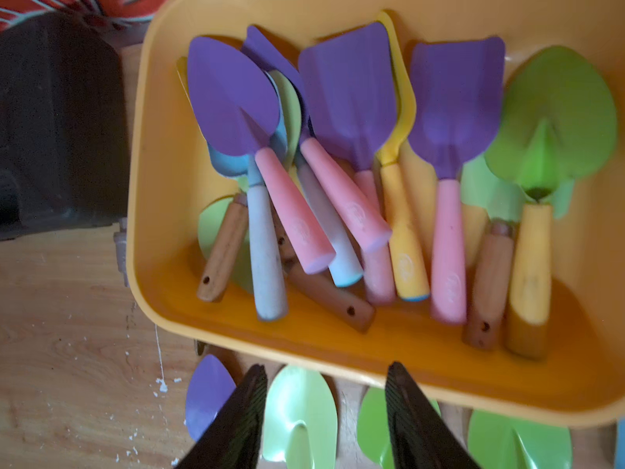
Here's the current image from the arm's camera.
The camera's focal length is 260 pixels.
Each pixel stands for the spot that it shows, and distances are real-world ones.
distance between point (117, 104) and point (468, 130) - 36 centimeters
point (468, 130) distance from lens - 19 centimeters
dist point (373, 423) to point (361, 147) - 22 centimeters
